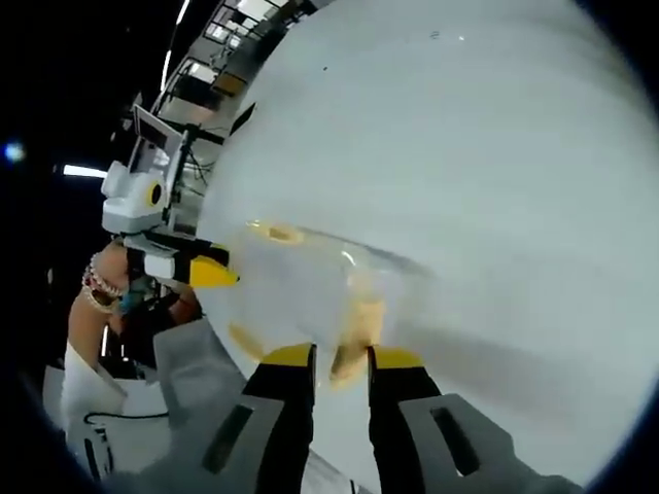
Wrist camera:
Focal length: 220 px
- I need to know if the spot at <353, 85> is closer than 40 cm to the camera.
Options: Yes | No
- Yes
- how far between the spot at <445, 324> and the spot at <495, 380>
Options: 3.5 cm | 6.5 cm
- 6.5 cm
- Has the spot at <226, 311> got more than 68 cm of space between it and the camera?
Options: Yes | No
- No
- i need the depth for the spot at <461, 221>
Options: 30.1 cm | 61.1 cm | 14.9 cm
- 14.9 cm
